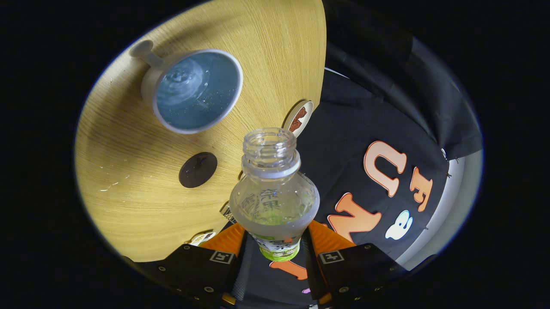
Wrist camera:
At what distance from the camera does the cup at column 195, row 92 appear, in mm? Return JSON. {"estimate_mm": 114}
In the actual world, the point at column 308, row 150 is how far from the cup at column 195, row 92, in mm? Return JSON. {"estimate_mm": 624}
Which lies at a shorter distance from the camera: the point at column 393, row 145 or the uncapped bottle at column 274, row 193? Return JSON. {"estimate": "uncapped bottle at column 274, row 193"}
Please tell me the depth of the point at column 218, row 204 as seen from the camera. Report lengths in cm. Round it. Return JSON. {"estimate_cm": 44}
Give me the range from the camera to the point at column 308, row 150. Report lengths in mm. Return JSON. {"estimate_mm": 692}
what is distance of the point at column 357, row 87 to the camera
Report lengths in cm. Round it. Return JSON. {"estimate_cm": 77}
